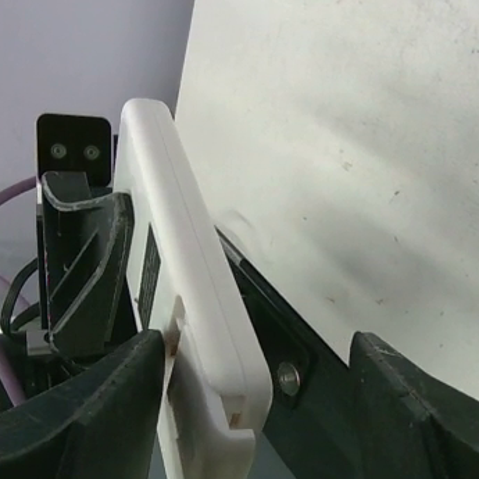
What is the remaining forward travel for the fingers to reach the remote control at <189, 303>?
Approximately 0.6 cm.
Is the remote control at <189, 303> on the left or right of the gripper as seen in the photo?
Left.
